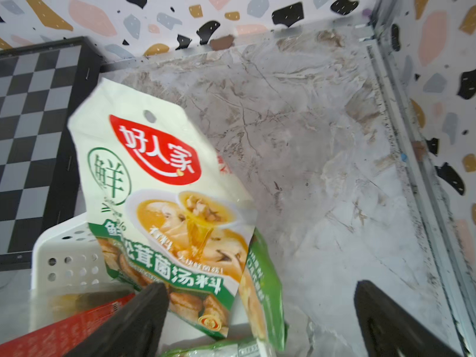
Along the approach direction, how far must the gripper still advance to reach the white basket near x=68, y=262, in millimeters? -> 102 mm.
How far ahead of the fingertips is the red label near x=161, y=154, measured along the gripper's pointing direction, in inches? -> 3.0 in.
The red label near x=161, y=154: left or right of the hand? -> Left.
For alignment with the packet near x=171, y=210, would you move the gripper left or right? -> Left.
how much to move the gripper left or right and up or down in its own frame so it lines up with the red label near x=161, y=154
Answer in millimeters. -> Left by 75 mm; up by 36 mm.
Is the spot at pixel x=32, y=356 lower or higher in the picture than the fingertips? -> Lower.
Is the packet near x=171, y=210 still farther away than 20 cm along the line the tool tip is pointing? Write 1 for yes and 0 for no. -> 0
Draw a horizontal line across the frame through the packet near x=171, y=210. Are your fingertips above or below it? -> Below.
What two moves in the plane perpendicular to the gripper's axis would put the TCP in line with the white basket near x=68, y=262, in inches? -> Left by 8.9 in; down by 3.9 in.
